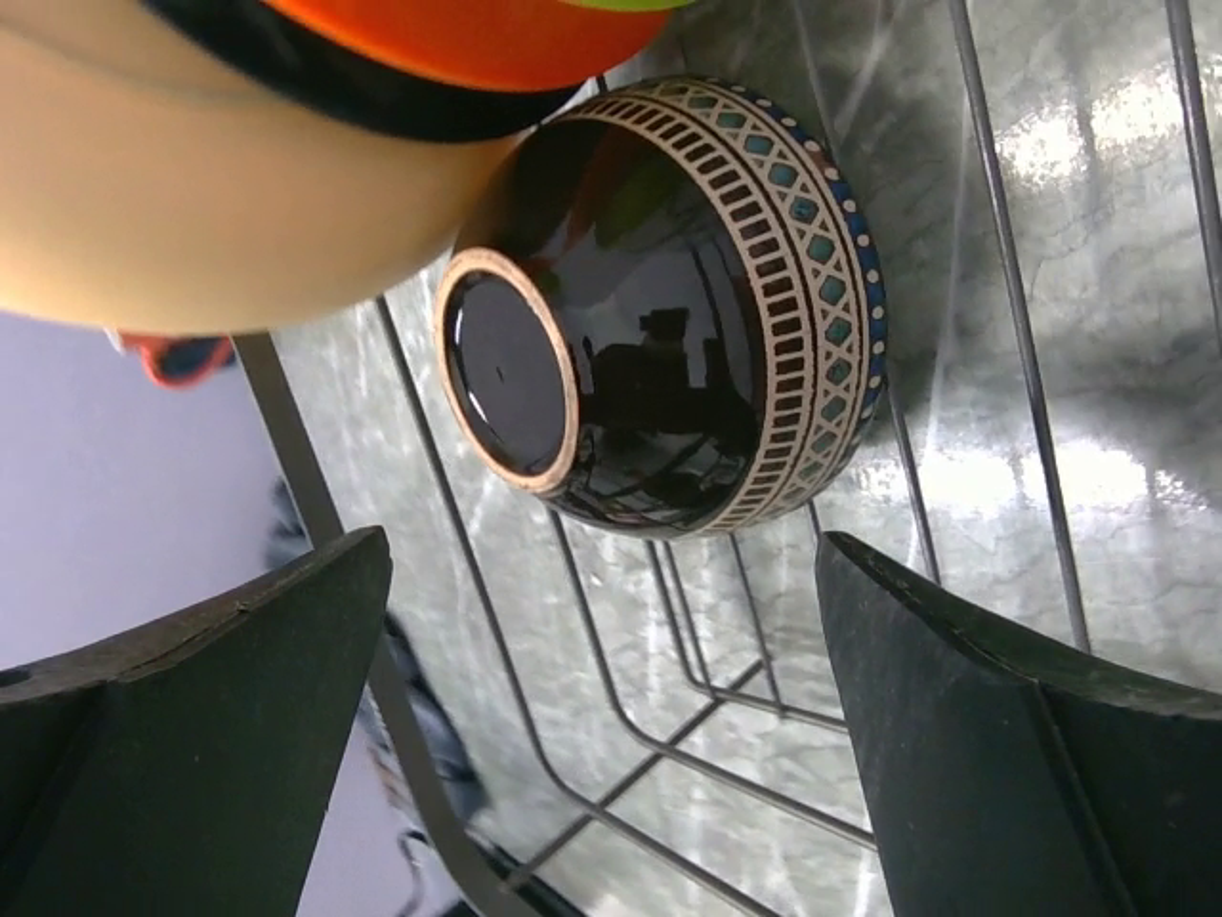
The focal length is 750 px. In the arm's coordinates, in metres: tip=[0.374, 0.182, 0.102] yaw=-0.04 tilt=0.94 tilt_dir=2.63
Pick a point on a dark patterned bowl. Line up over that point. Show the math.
Dark patterned bowl: at (663, 316)
Going straight down, the gripper lands at: (669, 514)
Error right in the image ≈ -0.001 m
Error up in the image ≈ 0.044 m
Image right, in the arm's axes = (cos(yaw), sin(yaw)) = (cos(-0.04), sin(-0.04)) = (0.999, -0.040)
Image up, in the arm's axes = (-sin(yaw), cos(yaw)) = (0.040, 0.999)
Move = error right × image right + error up × image up = -0.001 × (0.999, -0.040) + 0.044 × (0.040, 0.999) = (0.001, 0.044) m
New position = tip + move = (0.374, 0.182) + (0.001, 0.044) = (0.375, 0.226) m
Length of the move = √(0.001² + 0.044²) = 0.044 m
Lined up already (within 0.02 m)? 0.044 ≥ 0.02, so no
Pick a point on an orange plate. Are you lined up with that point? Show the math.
Orange plate: at (510, 46)
Going straight down, the gripper lands at: (669, 514)
Error right in the image ≈ -0.025 m
Error up in the image ≈ 0.088 m
Image right, in the arm's axes = (cos(yaw), sin(yaw)) = (cos(-0.04), sin(-0.04)) = (0.999, -0.040)
Image up, in the arm's axes = (-sin(yaw), cos(yaw)) = (0.040, 0.999)
Move = error right × image right + error up × image up = -0.025 × (0.999, -0.040) + 0.088 × (0.040, 0.999) = (-0.021, 0.089) m
New position = tip + move = (0.374, 0.182) + (-0.021, 0.089) = (0.353, 0.271) m
Length of the move = √((-0.021)² + 0.089²) = 0.091 m
Lined up (within 0.02 m)? 0.091 ≥ 0.02, so no
